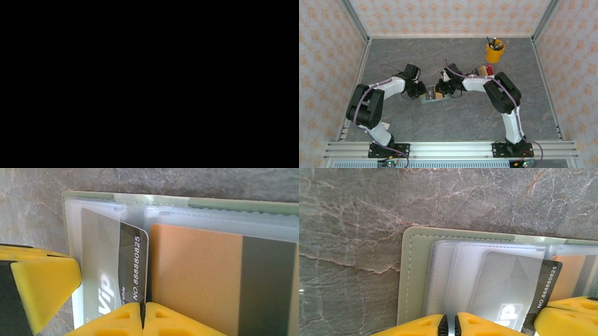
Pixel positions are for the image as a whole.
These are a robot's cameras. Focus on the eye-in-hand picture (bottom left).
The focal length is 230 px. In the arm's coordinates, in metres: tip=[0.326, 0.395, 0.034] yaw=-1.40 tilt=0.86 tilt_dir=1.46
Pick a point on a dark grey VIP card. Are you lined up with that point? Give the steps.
Dark grey VIP card: pixel (133, 265)
Where the gripper would land if it went straight down: (166, 303)
Error right in the image ≈ -0.007 m
Error up in the image ≈ 0.019 m
Image right, in the arm's axes = (cos(yaw), sin(yaw)) = (cos(-1.40), sin(-1.40)) = (0.170, -0.985)
Image up, in the arm's axes = (-sin(yaw), cos(yaw)) = (0.985, 0.170)
Move = error right * image right + error up * image up = -0.007 * (0.170, -0.985) + 0.019 * (0.985, 0.170) = (0.018, 0.010) m
Goal = tip + move = (0.326, 0.395) + (0.018, 0.010) = (0.344, 0.405) m
Distance to move = sqrt(0.018^2 + 0.010^2) = 0.021 m
Lined up (within 0.02 m)? 0.021 >= 0.02, so no
